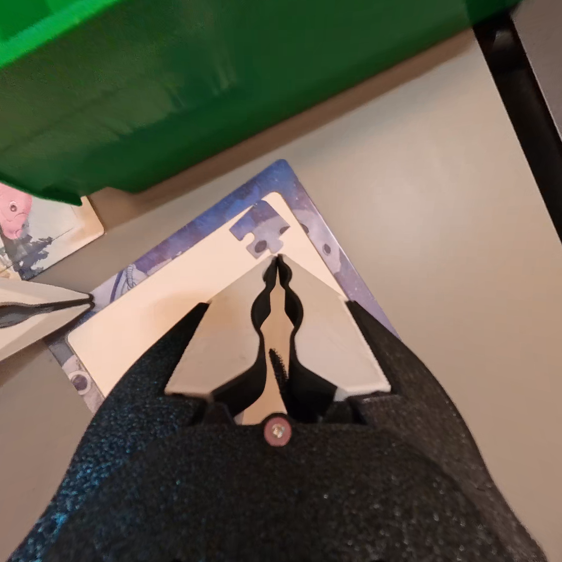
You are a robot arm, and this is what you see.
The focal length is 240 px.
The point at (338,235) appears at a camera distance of 15.4 cm.
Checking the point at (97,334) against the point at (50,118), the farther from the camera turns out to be the point at (97,334).
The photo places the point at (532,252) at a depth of 14.5 cm.
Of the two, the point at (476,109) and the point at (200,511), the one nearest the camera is the point at (200,511).
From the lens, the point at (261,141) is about 15.4 cm away.
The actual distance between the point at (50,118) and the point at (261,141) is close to 10.5 cm.
